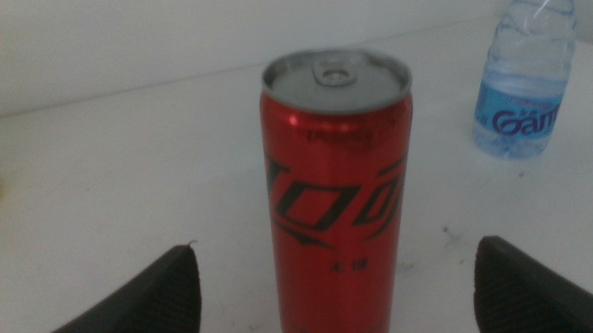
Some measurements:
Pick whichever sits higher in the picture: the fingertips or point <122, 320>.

the fingertips

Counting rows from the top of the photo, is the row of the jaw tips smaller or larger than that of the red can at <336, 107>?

larger

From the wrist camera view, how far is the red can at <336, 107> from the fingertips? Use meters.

0.053

